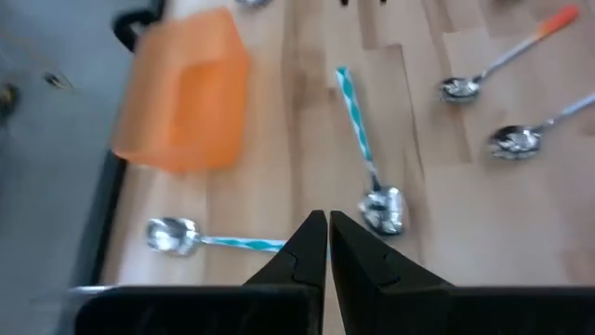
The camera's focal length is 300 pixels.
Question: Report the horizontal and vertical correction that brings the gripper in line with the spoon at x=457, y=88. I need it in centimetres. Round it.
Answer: Approximately 14 cm right and 3 cm up.

